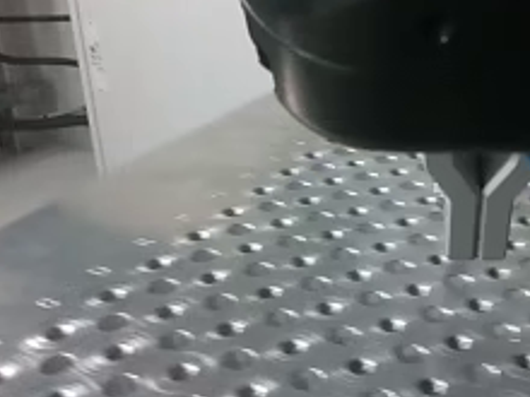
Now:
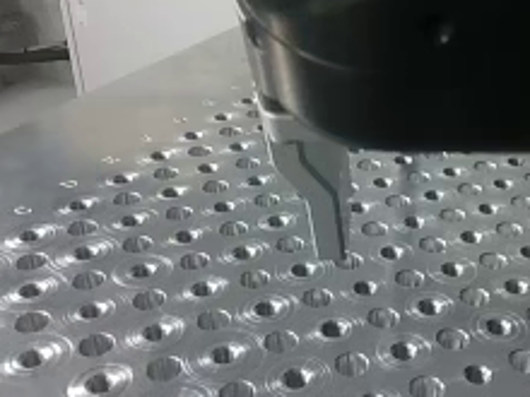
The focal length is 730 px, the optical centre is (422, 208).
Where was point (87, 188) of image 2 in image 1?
[119, 276]
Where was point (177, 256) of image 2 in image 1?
[219, 353]
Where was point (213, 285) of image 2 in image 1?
[259, 388]
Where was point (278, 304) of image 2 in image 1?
out of view
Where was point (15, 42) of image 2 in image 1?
[35, 108]
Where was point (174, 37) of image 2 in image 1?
[193, 102]
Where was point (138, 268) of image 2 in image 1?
[177, 369]
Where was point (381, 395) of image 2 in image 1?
out of view
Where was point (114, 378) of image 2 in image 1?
out of view
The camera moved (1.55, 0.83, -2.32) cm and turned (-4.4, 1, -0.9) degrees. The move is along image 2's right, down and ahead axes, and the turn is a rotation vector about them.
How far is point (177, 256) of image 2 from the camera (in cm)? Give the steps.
Same point in image 1: (219, 353)
Lens distortion: small
Corrected for the turn = (219, 353) rotated by (4.4, -1, 0.9) degrees = (206, 293)
Parallax in y = 293 - 256 = 37 px
Pixels from centre = 293 - 208 = 85 px
Depth = (focal length · move down - pixels from centre · move ahead) / parallax = (730 · 0.83 - 85 · (-2.32)) / 37 = (605.9 - (-197.2)) / 37 = 803.1 / 37 = 21.7 cm
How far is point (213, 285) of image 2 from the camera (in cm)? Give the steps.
Same point in image 1: (259, 388)
Lens distortion: small
Corrected for the turn = (259, 388) rotated by (4.4, -1, 0.9) degrees = (246, 327)
Parallax in y = 327 - 285 = 42 px
Pixels from centre = 327 - 208 = 119 px
Depth = (focal length · move down - pixels from centre · move ahead) / parallax = (730 · 0.83 - 119 · (-2.32)) / 42 = (605.9 - (-276.08)) / 42 = 881.98 / 42 = 21.0 cm
